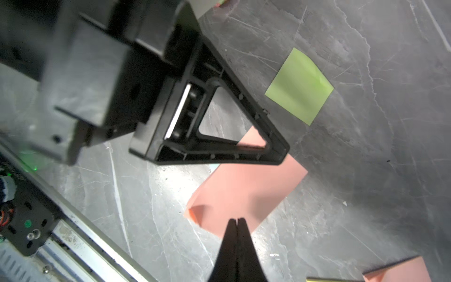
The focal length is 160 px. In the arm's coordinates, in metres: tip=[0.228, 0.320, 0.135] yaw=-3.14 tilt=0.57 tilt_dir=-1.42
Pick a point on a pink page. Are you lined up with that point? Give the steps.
Pink page: pixel (243, 190)
Spot straight below the gripper: (235, 215)
Gap right in the image ≈ 0.005 m
Gap up in the image ≈ 0.017 m
Image right, in the arm's axes = (cos(yaw), sin(yaw)) = (cos(-3.14), sin(-3.14)) = (-1.000, -0.002)
Image up, in the arm's axes = (-sin(yaw), cos(yaw)) = (0.002, -1.000)
Move = gap right · image right + gap up · image up = 0.005 · (-1.000, -0.002) + 0.017 · (0.002, -1.000) = (-0.005, -0.017) m
Target = tip + move = (0.228, 0.320) + (-0.005, -0.017) = (0.223, 0.303) m
Distance to move = √((-0.005)² + (-0.017)²) = 0.018 m
Lined up (within 0.02 m)? 0.018 < 0.02, so yes
